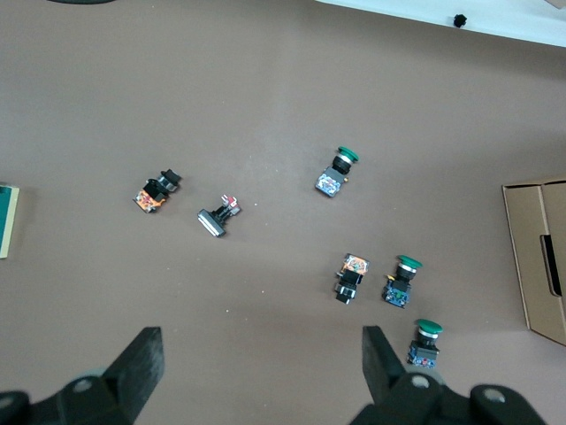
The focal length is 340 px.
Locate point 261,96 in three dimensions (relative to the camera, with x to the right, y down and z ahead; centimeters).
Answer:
(-4.0, -19.6, 57.2)

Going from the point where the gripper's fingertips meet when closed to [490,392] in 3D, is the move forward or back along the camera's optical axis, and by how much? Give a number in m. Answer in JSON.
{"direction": "back", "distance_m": 0.065}

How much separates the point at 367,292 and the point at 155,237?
0.37 meters

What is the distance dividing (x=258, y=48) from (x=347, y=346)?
520 millimetres

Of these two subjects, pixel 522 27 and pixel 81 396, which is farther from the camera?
pixel 522 27

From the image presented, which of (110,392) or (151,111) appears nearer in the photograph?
(110,392)

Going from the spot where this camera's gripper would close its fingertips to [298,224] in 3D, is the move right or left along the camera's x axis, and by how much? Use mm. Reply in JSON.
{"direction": "right", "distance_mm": 33}

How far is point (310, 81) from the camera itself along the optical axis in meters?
0.57

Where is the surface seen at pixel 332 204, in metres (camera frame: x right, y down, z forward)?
(0.078, -0.015, 0.569)

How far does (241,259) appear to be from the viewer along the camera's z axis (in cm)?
57.1

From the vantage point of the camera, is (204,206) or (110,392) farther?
(204,206)

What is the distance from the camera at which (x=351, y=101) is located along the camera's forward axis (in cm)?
56.9

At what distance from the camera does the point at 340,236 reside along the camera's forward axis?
1.863 feet

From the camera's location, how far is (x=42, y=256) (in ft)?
1.90

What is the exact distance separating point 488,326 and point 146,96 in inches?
27.14

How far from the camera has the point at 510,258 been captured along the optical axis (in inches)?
22.14

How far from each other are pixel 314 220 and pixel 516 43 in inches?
17.53

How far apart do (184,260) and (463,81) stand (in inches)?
21.83

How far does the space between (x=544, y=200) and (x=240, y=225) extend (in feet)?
1.48

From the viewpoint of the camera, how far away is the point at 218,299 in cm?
57.2

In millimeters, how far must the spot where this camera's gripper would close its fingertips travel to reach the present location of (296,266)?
407

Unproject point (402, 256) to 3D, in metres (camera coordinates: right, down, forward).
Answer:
(0.191, 0.069, 0.556)

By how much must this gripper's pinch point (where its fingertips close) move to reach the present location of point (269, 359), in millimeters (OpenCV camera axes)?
(-16, 184, 406)

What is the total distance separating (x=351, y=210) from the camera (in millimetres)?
568

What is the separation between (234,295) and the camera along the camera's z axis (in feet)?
1.87
